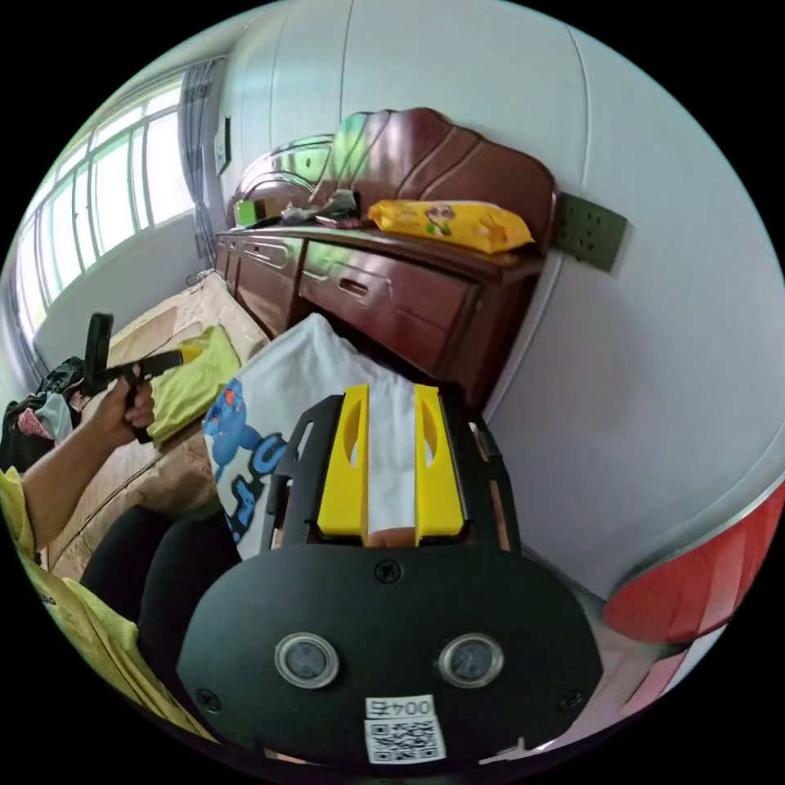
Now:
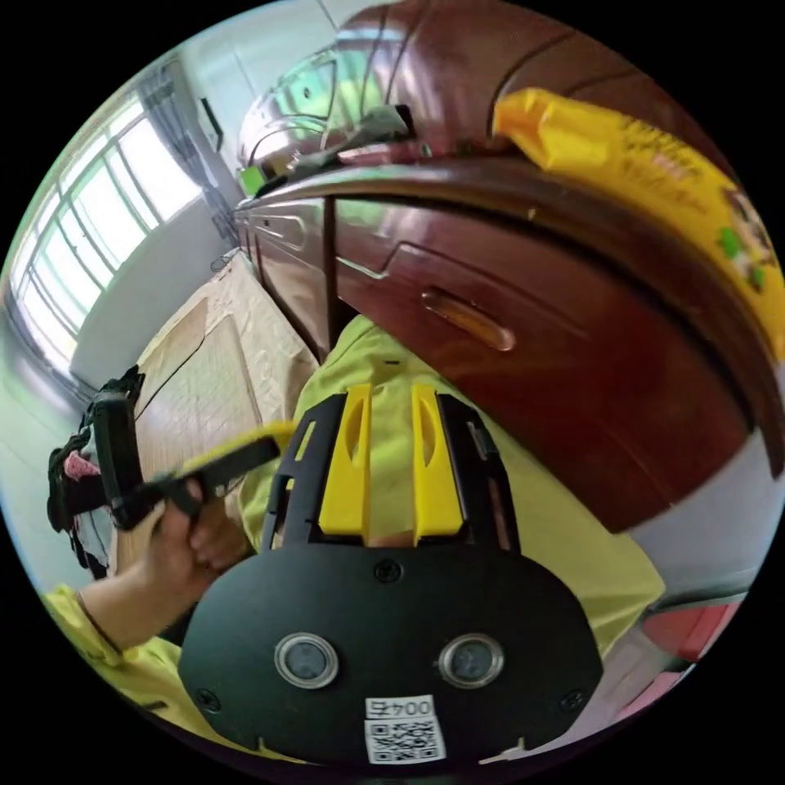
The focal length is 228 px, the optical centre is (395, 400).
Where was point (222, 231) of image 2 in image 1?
[200, 250]
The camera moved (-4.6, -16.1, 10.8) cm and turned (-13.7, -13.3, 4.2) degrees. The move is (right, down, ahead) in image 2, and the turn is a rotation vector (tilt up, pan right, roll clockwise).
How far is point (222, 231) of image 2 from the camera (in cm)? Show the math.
Match in image 1: (200, 250)
Lens distortion: too large to triangulate
Estimated depth ~ 149.0 cm
